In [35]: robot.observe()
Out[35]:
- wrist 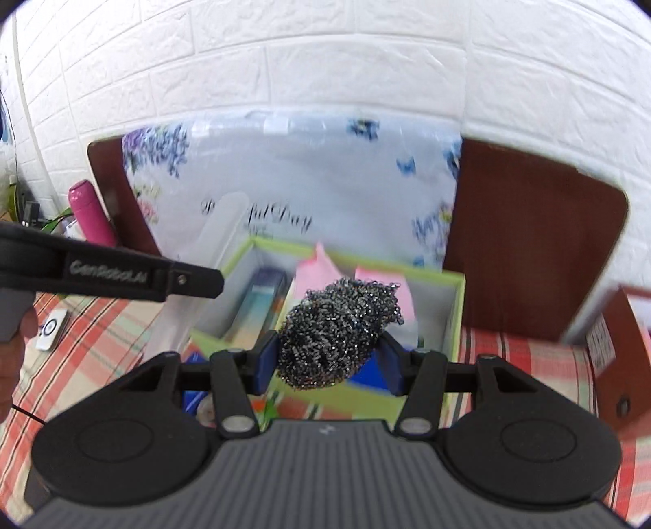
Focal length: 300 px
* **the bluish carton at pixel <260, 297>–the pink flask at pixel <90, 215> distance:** 15.9 inches
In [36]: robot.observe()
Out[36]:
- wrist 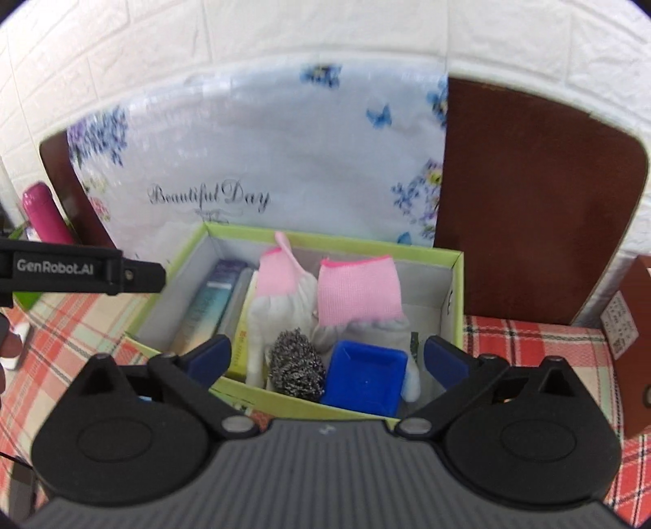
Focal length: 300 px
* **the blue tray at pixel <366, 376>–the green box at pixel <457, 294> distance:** 3.9 inches
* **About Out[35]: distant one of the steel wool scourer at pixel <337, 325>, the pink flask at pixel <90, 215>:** the pink flask
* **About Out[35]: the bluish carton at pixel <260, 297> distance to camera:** 15.1 inches
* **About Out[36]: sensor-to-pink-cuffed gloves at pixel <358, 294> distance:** 9.8 inches
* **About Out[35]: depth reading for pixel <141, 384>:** 2.7 inches
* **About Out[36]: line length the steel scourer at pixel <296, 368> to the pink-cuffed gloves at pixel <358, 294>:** 3.1 inches
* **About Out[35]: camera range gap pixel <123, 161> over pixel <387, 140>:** 5.6 inches
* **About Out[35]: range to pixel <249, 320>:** 14.3 inches
